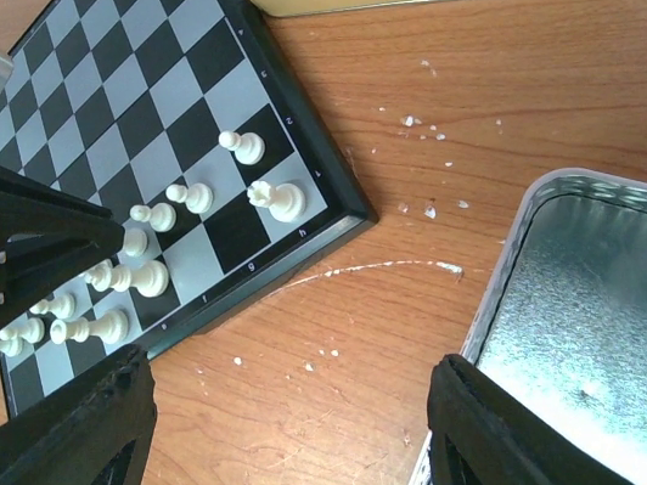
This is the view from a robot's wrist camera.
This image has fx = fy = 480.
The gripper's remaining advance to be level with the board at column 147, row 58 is 228 millimeters.
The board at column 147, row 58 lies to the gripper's left.
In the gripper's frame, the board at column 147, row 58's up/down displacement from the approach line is 19 millimeters up.
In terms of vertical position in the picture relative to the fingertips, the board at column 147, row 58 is further up.
